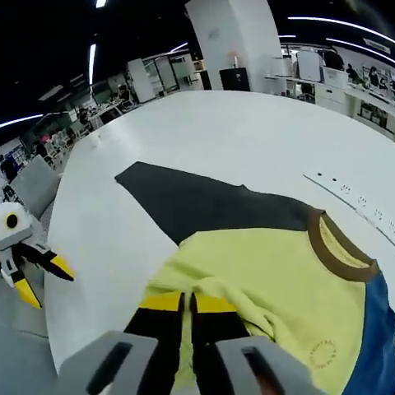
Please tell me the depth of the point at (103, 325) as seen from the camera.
About 16.2cm.
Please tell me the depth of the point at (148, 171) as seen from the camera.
About 41.5cm.
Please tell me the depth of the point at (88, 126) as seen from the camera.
About 411.0cm.
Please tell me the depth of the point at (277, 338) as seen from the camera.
About 11.2cm.
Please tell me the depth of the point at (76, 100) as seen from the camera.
About 421.3cm.
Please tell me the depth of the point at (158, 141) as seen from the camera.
About 55.9cm.
